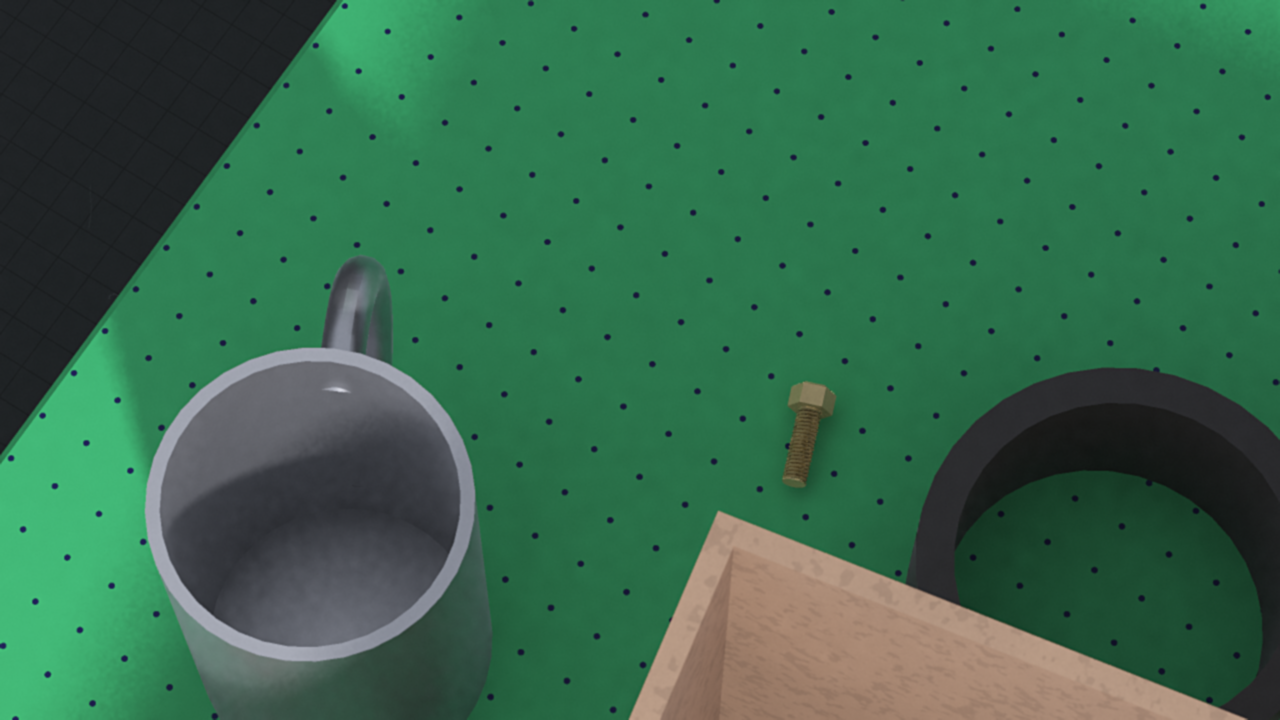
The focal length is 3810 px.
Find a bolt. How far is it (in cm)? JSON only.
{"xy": [805, 428], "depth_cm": 90.0}
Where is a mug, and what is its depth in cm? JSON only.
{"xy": [324, 531], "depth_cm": 89.3}
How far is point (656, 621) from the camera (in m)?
0.89
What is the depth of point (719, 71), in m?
0.94
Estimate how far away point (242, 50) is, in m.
1.82
